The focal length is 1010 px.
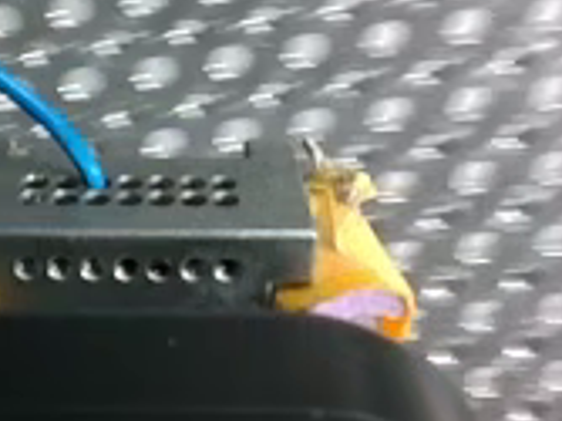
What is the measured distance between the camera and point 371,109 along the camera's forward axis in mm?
271

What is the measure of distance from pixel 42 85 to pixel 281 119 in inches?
2.55

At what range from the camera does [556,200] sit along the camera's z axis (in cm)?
28.4

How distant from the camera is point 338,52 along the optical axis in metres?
0.265

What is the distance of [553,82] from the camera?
0.271 m

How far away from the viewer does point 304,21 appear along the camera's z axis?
262 mm

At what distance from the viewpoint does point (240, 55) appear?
0.867 ft

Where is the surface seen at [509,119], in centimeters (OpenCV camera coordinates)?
(5.9, -2.4, 27.4)

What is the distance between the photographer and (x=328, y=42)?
264 mm

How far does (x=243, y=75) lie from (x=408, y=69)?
42 millimetres

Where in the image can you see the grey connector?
(132, 220)

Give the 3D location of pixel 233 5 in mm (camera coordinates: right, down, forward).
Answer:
(-12, -53, 260)

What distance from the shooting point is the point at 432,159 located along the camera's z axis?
276mm
